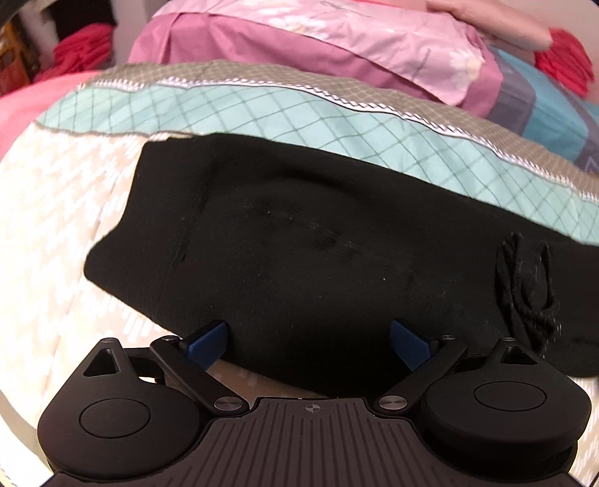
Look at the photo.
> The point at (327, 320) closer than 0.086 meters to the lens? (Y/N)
N
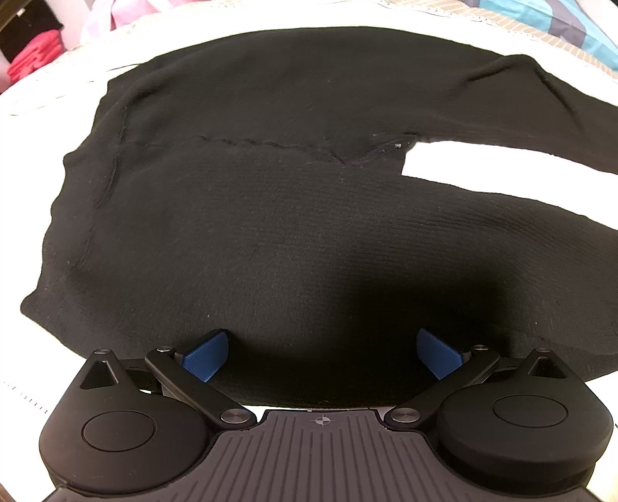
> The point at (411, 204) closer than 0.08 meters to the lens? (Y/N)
N
